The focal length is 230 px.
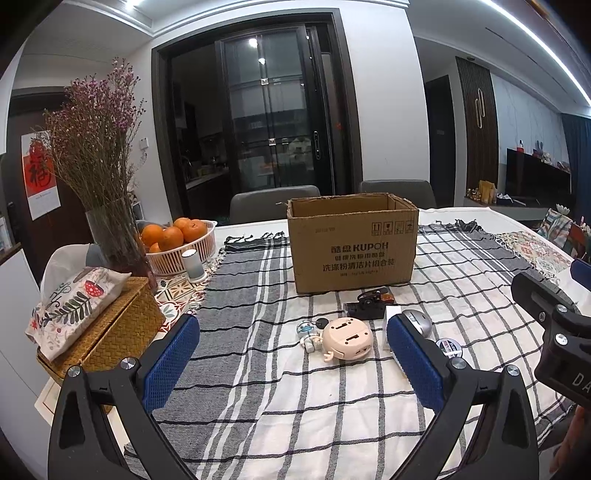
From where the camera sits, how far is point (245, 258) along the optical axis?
59.1 centimetres

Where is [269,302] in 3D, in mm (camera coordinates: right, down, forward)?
(-44, 95, 415)

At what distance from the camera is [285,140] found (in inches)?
61.81

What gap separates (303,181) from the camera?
1.716m

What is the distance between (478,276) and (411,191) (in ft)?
1.956

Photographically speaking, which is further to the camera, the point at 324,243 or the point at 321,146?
the point at 321,146

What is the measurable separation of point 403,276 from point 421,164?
60.29 inches

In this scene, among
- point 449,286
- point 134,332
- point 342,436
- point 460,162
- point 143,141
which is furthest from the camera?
point 460,162

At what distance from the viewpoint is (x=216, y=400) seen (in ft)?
0.758

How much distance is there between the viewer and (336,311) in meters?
0.371

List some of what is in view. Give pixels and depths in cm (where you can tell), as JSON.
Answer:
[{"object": "small white cylinder", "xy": [194, 266], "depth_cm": 49.4}, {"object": "silver round shell", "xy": [417, 323]}, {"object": "open cardboard box", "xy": [352, 243], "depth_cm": 36.9}, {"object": "round tin", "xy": [448, 345], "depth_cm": 23.8}, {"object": "wicker tissue box", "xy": [99, 332]}, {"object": "pink round gadget", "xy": [347, 338], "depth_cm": 27.2}]

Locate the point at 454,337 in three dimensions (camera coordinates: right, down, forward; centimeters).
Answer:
(24.8, 13.2, 26.5)

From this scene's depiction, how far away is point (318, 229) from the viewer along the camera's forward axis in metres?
0.360

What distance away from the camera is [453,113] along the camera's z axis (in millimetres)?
2039

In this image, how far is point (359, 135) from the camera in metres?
1.421

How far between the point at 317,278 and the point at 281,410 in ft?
0.778

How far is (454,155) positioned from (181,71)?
3.386m

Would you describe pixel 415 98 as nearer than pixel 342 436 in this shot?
No
